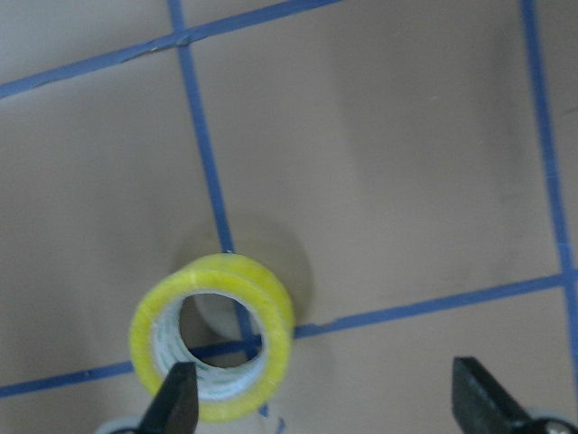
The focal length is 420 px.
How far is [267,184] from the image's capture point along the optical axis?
316 mm

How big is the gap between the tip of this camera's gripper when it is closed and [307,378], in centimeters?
18.4

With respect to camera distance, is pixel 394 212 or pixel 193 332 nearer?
pixel 394 212

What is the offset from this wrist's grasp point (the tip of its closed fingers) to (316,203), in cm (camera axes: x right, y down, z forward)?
(0.8, -6.9, 15.4)

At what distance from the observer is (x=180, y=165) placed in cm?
31.9

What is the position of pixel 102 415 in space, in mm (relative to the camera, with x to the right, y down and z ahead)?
(-156, 164, 347)

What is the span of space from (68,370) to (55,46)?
10.12 inches

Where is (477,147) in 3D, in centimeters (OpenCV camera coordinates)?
(13.4, -5.1, 30.1)

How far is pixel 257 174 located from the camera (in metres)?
0.32

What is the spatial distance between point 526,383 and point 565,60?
0.780 ft

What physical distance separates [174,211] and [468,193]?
8.65 inches

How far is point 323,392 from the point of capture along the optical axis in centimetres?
33.1

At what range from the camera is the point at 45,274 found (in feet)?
1.10

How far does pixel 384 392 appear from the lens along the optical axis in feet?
1.07

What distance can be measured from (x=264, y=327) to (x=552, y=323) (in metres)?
0.21

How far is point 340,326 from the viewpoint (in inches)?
12.76

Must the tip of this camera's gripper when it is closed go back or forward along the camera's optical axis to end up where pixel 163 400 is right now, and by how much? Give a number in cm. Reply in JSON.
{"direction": "back", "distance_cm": 4.2}

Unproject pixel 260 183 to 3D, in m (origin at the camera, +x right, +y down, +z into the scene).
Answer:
(-0.022, -0.027, 0.316)

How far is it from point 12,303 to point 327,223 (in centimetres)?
26.5

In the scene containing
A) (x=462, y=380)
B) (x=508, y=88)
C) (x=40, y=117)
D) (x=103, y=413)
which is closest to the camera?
(x=462, y=380)

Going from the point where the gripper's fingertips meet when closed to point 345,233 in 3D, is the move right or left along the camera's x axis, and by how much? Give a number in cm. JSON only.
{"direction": "right", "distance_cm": 2.9}

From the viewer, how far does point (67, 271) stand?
13.20 inches

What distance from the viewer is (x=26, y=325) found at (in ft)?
1.13

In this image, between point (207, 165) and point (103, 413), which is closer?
point (207, 165)

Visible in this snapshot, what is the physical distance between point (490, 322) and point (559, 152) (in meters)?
0.13

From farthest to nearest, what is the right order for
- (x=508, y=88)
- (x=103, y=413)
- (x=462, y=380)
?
(x=103, y=413), (x=508, y=88), (x=462, y=380)

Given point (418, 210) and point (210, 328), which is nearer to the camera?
point (418, 210)
